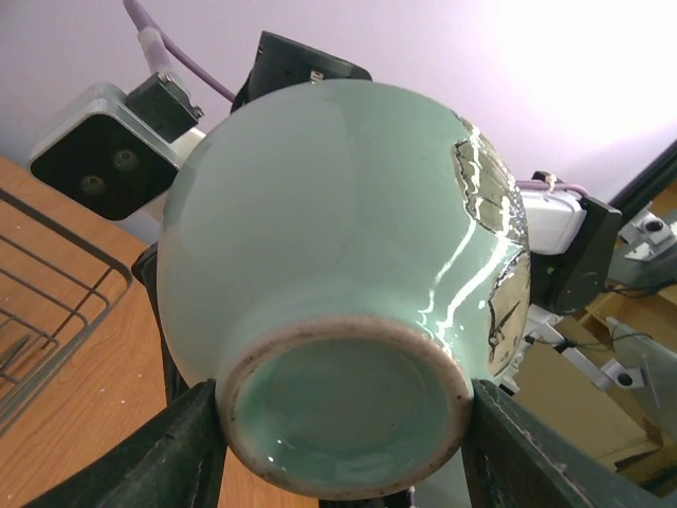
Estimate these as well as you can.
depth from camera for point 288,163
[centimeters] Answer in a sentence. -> From where the picture was taken, point 288,163 is about 10 centimeters away.
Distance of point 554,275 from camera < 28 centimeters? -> Nope.
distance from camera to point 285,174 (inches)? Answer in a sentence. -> Looking through the camera, point 285,174 is about 4 inches away.
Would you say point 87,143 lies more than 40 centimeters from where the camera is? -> Nope.
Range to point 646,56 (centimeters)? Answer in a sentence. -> Point 646,56 sits 70 centimeters from the camera.
